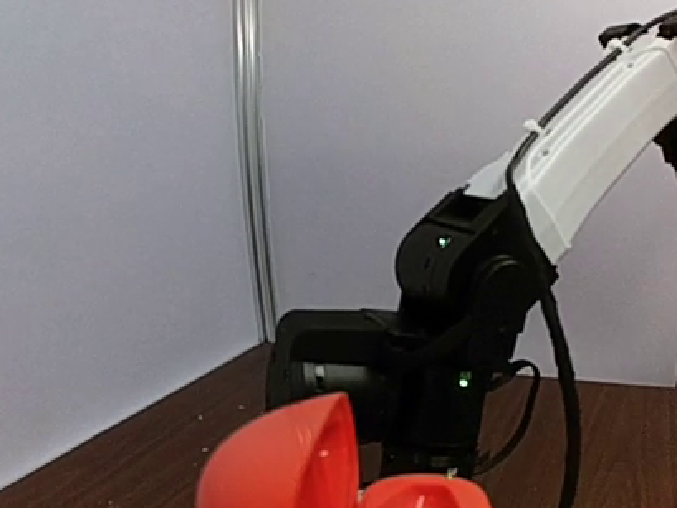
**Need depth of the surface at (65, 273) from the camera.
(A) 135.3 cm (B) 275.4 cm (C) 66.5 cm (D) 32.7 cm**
(C) 66.5 cm

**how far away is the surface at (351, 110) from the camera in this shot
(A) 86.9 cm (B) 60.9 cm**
(A) 86.9 cm

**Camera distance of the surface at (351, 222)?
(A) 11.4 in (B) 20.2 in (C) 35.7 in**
(C) 35.7 in

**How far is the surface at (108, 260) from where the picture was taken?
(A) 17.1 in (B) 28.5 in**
(B) 28.5 in

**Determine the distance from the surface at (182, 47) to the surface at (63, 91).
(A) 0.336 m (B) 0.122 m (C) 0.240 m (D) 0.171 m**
(C) 0.240 m

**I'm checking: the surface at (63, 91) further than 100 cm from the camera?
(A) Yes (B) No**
(B) No

